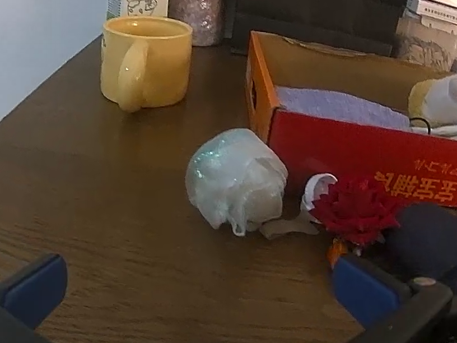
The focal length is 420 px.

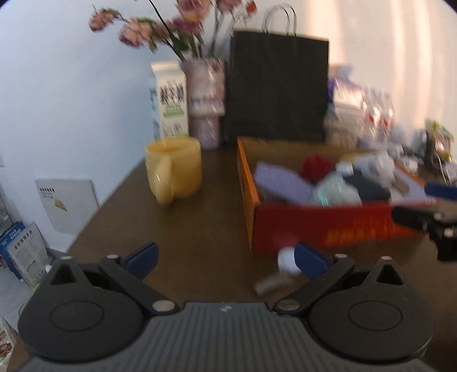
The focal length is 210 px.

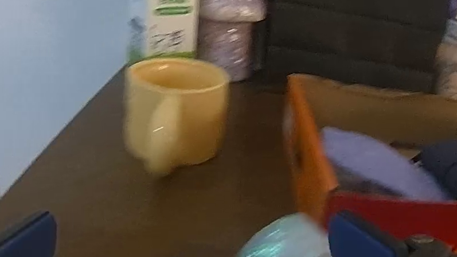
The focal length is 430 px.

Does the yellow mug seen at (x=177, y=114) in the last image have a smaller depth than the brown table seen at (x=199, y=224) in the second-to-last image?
no
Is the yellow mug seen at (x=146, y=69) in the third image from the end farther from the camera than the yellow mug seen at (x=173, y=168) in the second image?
yes
